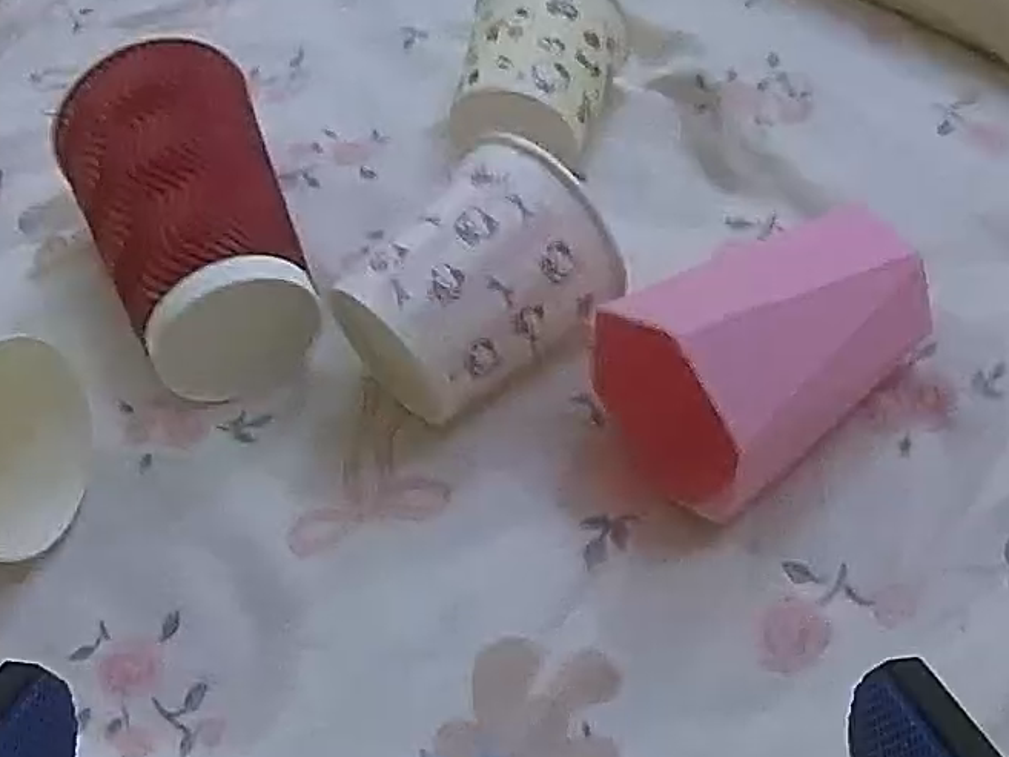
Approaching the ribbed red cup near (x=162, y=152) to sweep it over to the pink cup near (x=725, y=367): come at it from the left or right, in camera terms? Left.
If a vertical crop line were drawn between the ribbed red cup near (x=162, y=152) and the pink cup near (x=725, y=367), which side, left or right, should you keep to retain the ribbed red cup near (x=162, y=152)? Left.
